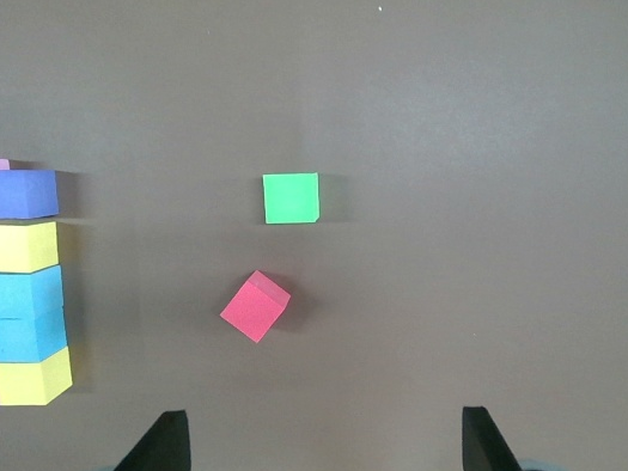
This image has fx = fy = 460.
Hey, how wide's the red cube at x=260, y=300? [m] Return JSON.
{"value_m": 0.060}
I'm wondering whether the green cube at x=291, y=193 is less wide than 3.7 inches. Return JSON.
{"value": true}
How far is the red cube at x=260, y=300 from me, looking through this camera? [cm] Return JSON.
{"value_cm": 58.4}
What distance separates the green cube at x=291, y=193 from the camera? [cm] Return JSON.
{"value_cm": 56.3}
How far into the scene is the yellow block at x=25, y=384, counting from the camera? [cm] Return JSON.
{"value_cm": 60.0}
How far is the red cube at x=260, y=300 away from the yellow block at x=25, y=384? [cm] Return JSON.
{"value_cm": 33.2}
